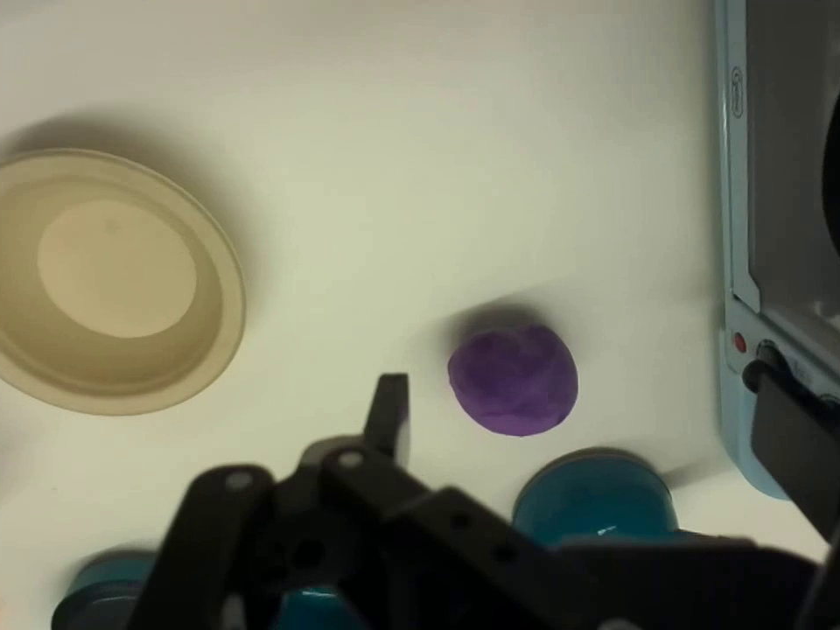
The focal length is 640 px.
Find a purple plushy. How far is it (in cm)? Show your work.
Pixel: (514, 374)
Edges: (453, 391), (575, 373)
Apparent size = sqrt((575 - 453)^2 + (391 - 373)^2) = 123 px
Actual size ≈ 7.6 cm
Distance from the camera = focal length * actual size / apparent size = 640 * 7.6 / 123 = 39.5 cm
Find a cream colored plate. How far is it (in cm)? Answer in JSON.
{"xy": [89, 281], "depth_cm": 38.1}
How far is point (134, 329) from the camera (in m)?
0.398
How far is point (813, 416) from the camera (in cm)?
13.3
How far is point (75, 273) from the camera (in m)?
0.378
